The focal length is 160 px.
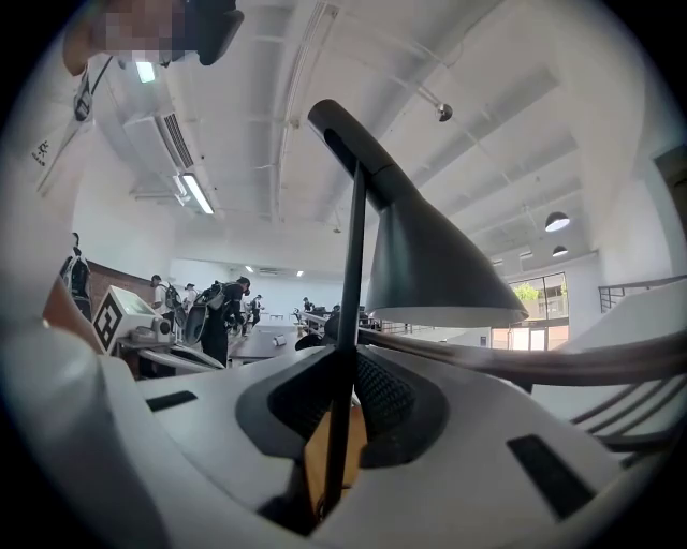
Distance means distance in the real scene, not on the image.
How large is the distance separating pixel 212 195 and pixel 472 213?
270.81 inches

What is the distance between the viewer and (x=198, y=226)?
3.599 metres

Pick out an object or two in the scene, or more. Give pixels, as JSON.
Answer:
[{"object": "thin black stem", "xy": [351, 268]}]

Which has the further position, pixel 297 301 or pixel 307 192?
pixel 297 301

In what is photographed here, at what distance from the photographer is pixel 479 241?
16.320ft

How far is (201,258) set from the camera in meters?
3.623

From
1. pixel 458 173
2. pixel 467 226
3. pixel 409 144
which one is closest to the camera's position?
pixel 409 144

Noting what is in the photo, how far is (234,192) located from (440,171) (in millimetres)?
4452

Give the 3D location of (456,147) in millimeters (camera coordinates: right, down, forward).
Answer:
(2030, -2240, 2199)

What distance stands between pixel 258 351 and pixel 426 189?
4.357m

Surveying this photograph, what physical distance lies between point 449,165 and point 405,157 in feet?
3.069

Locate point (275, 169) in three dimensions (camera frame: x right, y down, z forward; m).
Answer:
(-1.256, -1.785, 2.503)

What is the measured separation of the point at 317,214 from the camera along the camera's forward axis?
4597 mm

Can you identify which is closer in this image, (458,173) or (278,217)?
(458,173)

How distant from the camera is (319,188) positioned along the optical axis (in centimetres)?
347.9

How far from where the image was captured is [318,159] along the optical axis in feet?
8.725

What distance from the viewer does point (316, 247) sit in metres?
4.806

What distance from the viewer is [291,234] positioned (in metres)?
4.585
